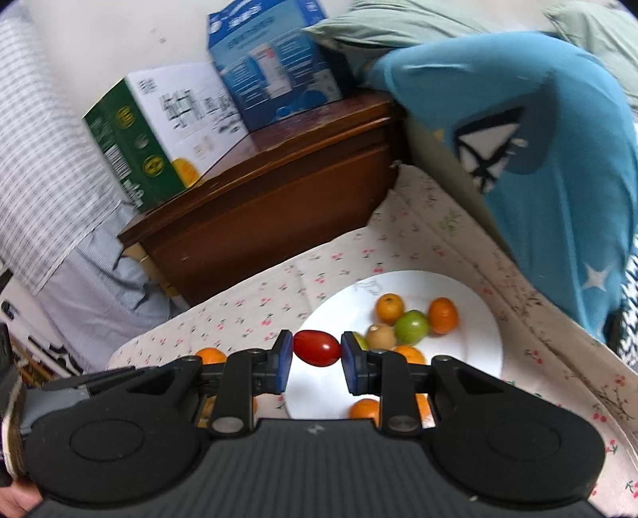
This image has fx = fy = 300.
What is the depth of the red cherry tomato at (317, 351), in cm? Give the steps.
True span ≈ 1.9 cm
Endpoints: (317, 330), (317, 367)
Span in pixels = 367 − 330 = 37 px
Depth = focal length × true span ÷ span in pixels = 300 × 1.9 ÷ 37 = 15.4 cm
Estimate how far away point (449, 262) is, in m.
0.288
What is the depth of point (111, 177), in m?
0.693
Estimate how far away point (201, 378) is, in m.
0.086
